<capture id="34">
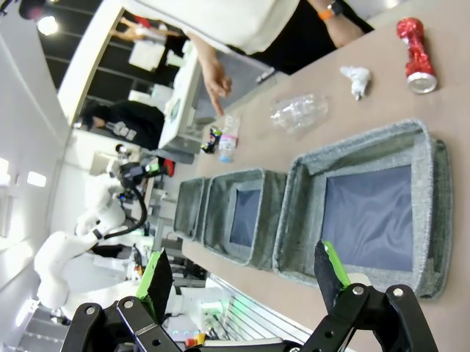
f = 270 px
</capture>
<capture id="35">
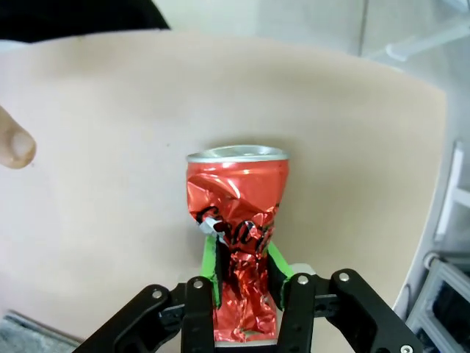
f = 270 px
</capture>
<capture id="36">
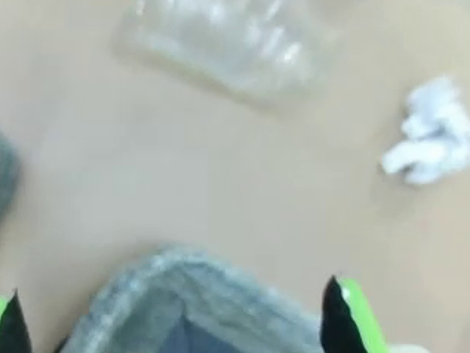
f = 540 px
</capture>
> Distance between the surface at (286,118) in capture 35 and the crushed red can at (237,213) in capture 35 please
71 mm.
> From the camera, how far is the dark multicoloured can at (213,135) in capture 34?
1046 mm.
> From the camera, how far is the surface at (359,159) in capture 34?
407 mm.
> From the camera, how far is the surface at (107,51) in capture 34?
3883 mm.
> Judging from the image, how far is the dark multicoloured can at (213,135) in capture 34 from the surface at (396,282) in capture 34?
861 mm.
